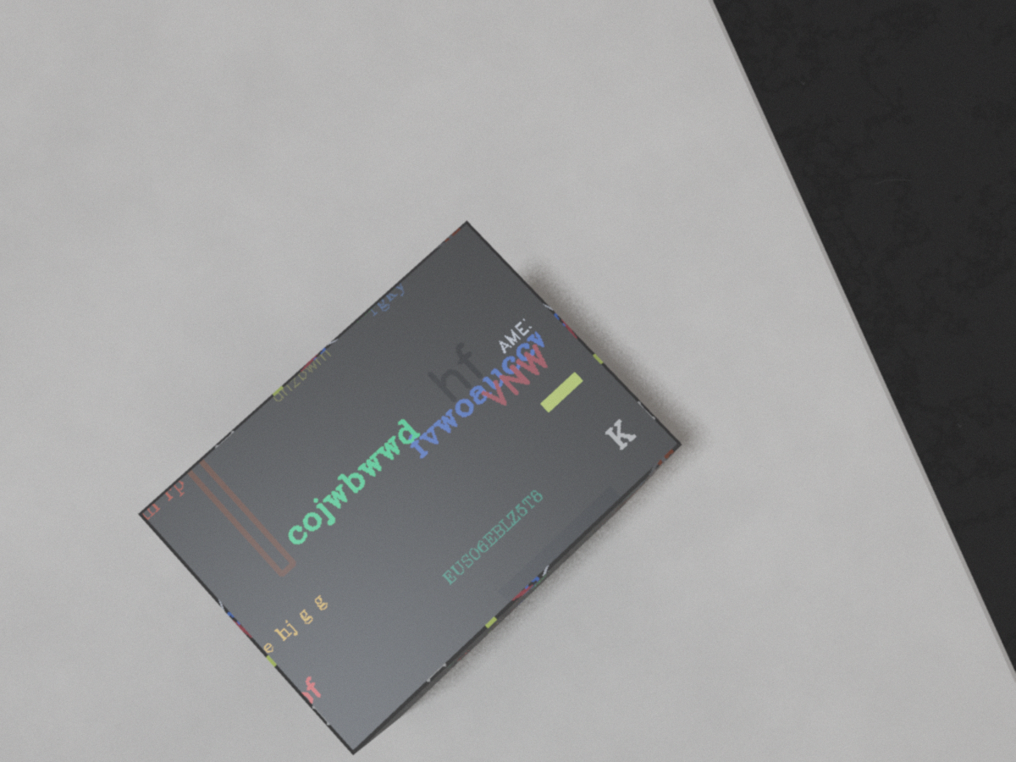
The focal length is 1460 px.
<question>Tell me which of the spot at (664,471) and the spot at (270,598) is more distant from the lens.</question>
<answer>The spot at (664,471)</answer>
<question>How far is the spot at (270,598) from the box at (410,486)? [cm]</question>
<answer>3.6 cm</answer>
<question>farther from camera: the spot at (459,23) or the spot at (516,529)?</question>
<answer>The spot at (459,23)</answer>
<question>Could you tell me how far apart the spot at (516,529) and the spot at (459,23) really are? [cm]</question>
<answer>23.8 cm</answer>
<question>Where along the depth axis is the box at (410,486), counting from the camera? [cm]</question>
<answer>30.2 cm</answer>
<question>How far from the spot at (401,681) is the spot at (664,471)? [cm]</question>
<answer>18.2 cm</answer>
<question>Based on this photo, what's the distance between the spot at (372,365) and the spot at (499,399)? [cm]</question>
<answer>2.8 cm</answer>
